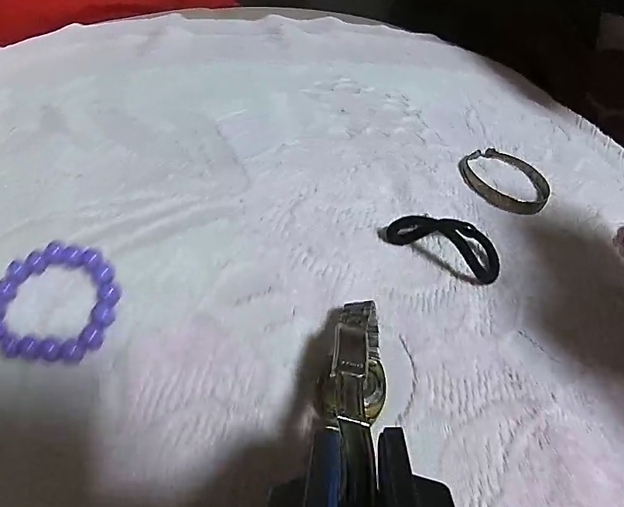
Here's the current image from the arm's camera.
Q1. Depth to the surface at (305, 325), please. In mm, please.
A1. roughly 189mm

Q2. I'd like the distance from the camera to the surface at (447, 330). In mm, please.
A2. roughly 201mm

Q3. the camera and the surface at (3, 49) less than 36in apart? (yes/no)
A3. yes

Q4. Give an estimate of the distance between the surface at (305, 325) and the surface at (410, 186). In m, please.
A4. roughly 0.127m

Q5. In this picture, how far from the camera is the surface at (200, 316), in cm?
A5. roughly 18.3cm

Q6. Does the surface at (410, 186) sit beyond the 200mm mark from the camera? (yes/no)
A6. yes

